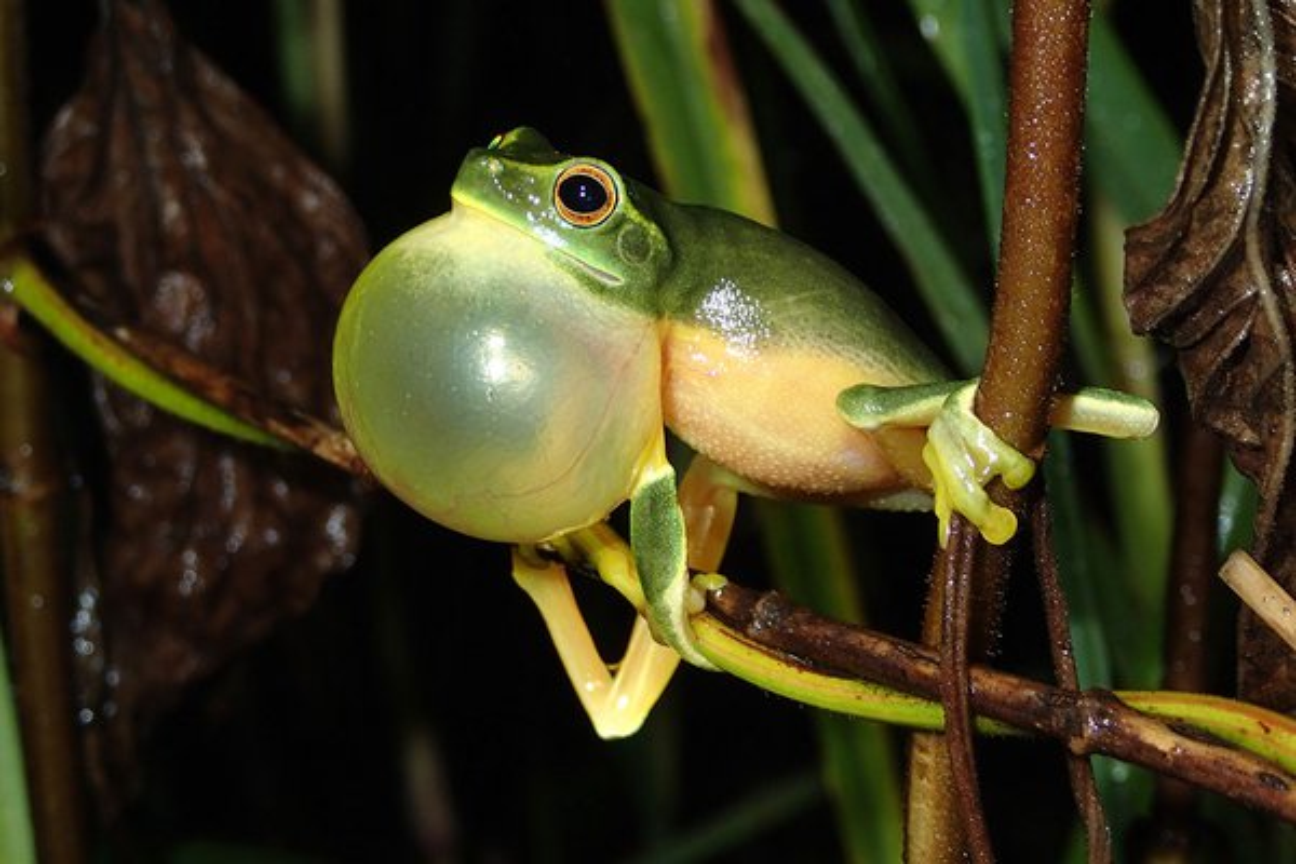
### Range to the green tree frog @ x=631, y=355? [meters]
0.175 m

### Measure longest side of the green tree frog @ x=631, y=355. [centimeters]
5.4 cm

